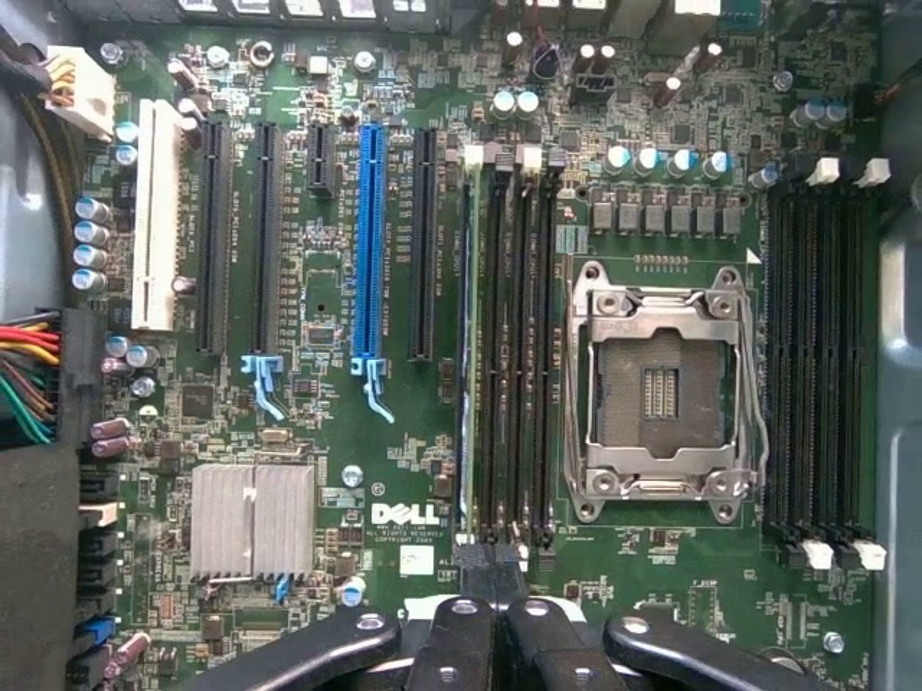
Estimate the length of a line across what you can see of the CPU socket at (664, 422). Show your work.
Physical span ≈ 8.5 cm
Edges: (663, 499), (666, 288)
Span in the image = √((666 − 663)² + (499 − 288)²) = 211 px
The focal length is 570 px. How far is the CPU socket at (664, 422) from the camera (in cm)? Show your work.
Depth = focal length × physical span / span in the image = 570 × 8.5 / 211 = 23.0 cm
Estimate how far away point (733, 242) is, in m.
0.23
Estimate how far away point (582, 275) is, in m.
0.23
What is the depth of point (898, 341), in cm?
22.8
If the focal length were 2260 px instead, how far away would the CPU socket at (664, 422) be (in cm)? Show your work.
Depth = focal length × physical span / span in the image = 2260 × 8.5 / 211 = 91.0 cm
